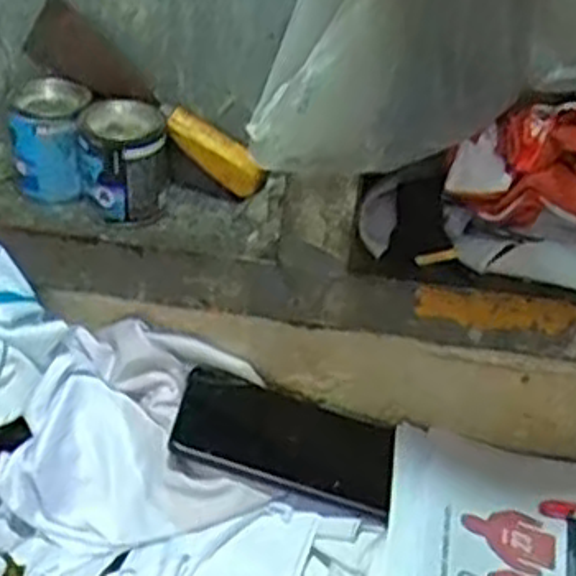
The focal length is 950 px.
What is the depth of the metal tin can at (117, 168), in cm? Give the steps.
Opposite edges: (122, 98), (122, 222)
True span ≈ 7.8 cm
Span in pixels = 222 - 98 = 124 px
Depth = focal length * true span / span in pixels = 950 * 7.8 / 124 = 59.8 cm
